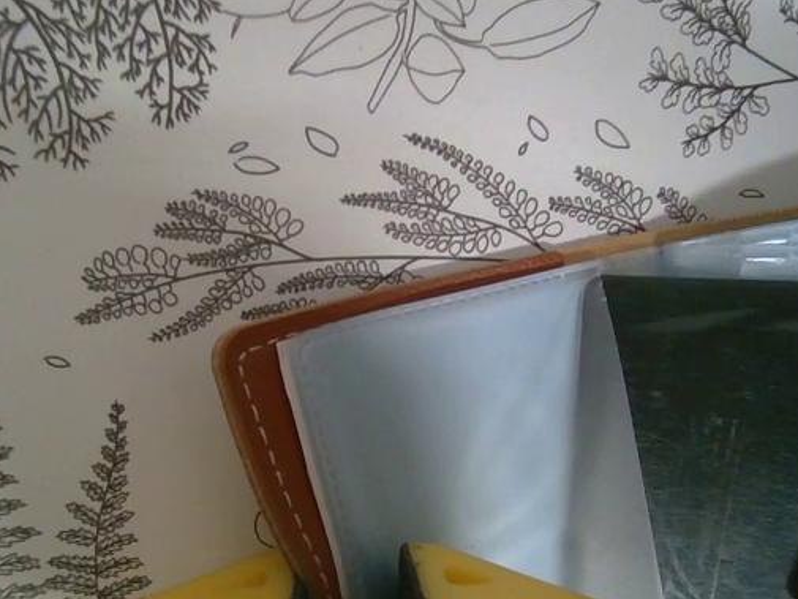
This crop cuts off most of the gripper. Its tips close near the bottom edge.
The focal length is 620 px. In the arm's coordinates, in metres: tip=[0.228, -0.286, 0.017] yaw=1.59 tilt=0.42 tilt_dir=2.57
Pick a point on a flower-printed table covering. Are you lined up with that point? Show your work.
Flower-printed table covering: pixel (105, 165)
Where the gripper would land: (358, 574)
Gap right in the picture ~ -0.034 m
Gap up in the picture ~ 0.061 m
Picture right, in the arm's axes = (cos(yaw), sin(yaw)) = (cos(1.59), sin(1.59)) = (-0.019, 1.000)
Picture up, in the arm's axes = (-sin(yaw), cos(yaw)) = (-1.000, -0.019)
Move = gap right * picture right + gap up * picture up = -0.034 * (-0.019, 1.000) + 0.061 * (-1.000, -0.019) = (-0.060, -0.035) m
New position = tip + move = (0.228, -0.286) + (-0.060, -0.035) = (0.168, -0.321) m
Distance to move = sqrt((-0.060)**2 + (-0.035)**2) = 0.069 m
Lined up (within 0.02 m)? 0.069 >= 0.02, so no
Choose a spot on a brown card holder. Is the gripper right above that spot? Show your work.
Brown card holder: pixel (248, 372)
Where the gripper would land: (358, 574)
Gap right in the picture ~ -0.015 m
Gap up in the picture ~ 0.031 m
Picture right, in the arm's axes = (cos(yaw), sin(yaw)) = (cos(1.59), sin(1.59)) = (-0.019, 1.000)
Picture up, in the arm's axes = (-sin(yaw), cos(yaw)) = (-1.000, -0.019)
Move = gap right * picture right + gap up * picture up = -0.015 * (-0.019, 1.000) + 0.031 * (-1.000, -0.019) = (-0.031, -0.016) m
New position = tip + move = (0.228, -0.286) + (-0.031, -0.016) = (0.197, -0.302) m
Distance to move = sqrt((-0.031)**2 + (-0.016)**2) = 0.035 m
Lined up (within 0.02 m)? 0.035 >= 0.02, so no
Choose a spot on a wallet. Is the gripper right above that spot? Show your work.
Wallet: pixel (447, 410)
Where the gripper would land: (358, 574)
Gap right in the picture ~ 0.014 m
Gap up in the picture ~ 0.024 m
Picture right, in the arm's axes = (cos(yaw), sin(yaw)) = (cos(1.59), sin(1.59)) = (-0.019, 1.000)
Picture up, in the arm's axes = (-sin(yaw), cos(yaw)) = (-1.000, -0.019)
Move = gap right * picture right + gap up * picture up = 0.014 * (-0.019, 1.000) + 0.024 * (-1.000, -0.019) = (-0.024, 0.014) m
New position = tip + move = (0.228, -0.286) + (-0.024, 0.014) = (0.204, -0.272) m
Distance to move = sqrt((-0.024)**2 + 0.014**2) = 0.028 m
Lined up (within 0.02 m)? 0.028 >= 0.02, so no
